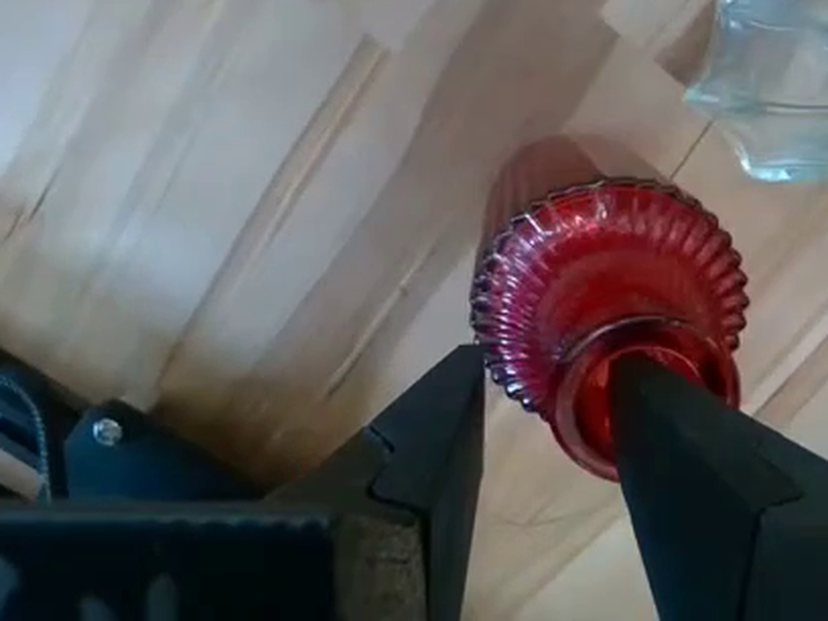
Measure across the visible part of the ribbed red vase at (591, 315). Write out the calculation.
Actual size ≈ 5.2 cm
Endpoints: (513, 396), (698, 206)
Size in the image = √((698 - 513)² + (396 - 206)²) = 265 px
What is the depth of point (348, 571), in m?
0.036
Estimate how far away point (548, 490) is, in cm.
25.2
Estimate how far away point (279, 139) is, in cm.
21.9
